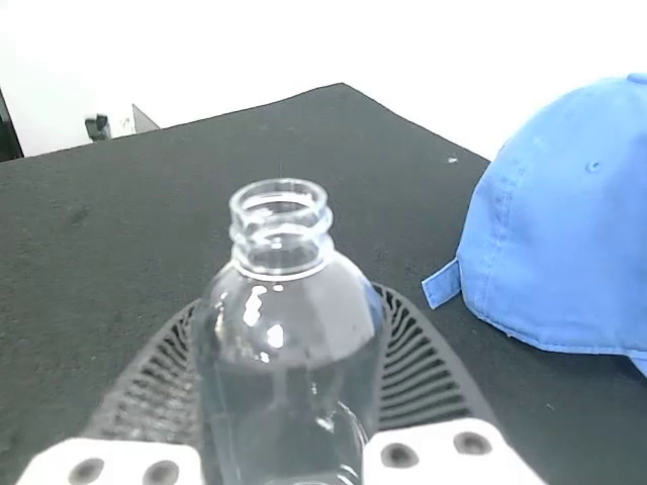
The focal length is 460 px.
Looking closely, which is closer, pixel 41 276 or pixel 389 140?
pixel 41 276

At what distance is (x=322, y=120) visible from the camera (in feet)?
1.64

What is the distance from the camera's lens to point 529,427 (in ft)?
0.70

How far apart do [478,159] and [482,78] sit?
73 mm

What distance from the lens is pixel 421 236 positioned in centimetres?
34.4

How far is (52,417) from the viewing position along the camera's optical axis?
8.16 inches

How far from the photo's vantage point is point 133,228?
1.070 ft

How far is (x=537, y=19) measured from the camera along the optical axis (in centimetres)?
36.6

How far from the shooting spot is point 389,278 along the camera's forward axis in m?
0.30

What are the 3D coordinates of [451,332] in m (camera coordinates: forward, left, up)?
(0.257, -0.075, -0.053)

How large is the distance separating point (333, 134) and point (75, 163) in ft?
0.79

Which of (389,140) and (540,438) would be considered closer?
(540,438)

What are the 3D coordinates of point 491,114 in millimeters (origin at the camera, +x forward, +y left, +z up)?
(424, -161, 114)

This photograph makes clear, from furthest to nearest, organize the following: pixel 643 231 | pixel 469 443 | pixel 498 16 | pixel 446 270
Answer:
pixel 498 16, pixel 446 270, pixel 643 231, pixel 469 443

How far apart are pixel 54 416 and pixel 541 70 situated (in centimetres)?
40.8

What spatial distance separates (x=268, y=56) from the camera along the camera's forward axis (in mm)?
680

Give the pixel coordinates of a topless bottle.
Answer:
(289, 344)

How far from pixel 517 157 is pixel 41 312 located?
271 millimetres
